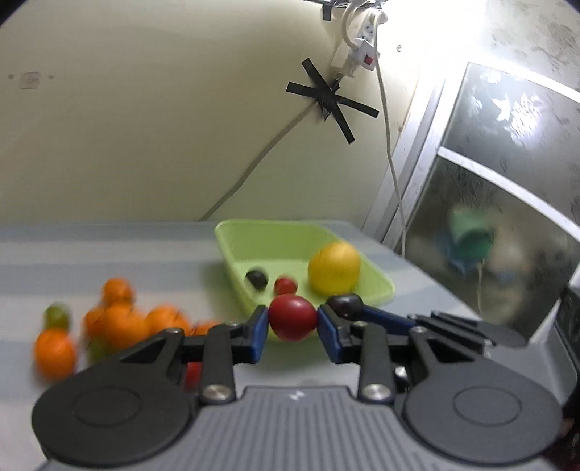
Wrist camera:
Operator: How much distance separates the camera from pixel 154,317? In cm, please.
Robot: I'd say 17.5 centimeters.
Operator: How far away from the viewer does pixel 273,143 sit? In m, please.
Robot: 0.436 meters.
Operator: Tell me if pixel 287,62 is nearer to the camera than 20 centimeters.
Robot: no
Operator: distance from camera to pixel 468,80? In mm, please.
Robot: Estimated at 456 millimeters.
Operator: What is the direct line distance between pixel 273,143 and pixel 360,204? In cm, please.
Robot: Around 29.2 centimeters, point to point.
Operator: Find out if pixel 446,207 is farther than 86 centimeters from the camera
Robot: no
